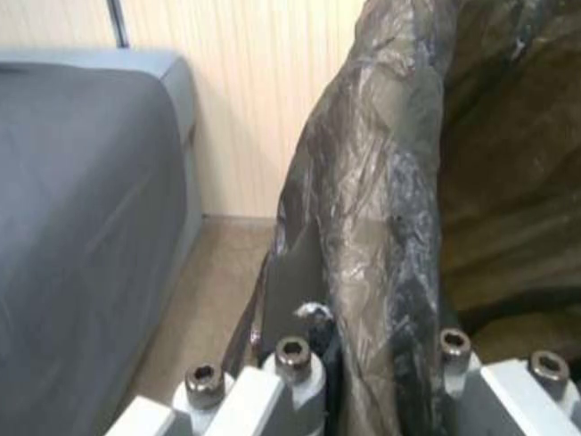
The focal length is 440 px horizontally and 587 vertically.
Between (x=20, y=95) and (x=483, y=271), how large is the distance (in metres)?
0.695

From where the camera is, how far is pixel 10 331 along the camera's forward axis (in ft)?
1.257

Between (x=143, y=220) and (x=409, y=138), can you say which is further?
(x=143, y=220)

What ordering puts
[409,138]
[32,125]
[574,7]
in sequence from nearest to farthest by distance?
[409,138] < [574,7] < [32,125]

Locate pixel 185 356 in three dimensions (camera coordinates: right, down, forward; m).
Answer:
(-0.171, 0.170, 0.711)

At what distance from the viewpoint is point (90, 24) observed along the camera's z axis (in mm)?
823

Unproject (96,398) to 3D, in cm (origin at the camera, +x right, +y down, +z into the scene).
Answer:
(-22.5, 15.8, 50.2)

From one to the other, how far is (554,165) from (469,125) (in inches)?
1.77

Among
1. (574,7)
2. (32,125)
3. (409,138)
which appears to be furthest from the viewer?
(32,125)

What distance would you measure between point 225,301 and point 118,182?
293 mm

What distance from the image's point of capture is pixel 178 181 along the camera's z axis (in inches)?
28.65

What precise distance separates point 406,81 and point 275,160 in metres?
0.761

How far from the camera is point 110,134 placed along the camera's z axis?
576 millimetres

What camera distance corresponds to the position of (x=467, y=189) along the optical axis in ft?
0.698

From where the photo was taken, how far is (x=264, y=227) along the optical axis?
36.84 inches

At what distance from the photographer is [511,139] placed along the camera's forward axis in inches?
7.87

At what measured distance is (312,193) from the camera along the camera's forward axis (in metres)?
0.143

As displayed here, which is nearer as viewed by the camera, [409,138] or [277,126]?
[409,138]

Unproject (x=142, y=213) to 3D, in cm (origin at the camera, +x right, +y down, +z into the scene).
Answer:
(-20.3, -0.4, 60.4)

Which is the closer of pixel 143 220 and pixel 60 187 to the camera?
pixel 60 187

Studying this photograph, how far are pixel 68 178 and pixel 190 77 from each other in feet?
1.212

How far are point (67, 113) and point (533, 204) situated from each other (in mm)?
591

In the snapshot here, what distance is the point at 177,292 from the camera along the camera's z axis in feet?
2.677
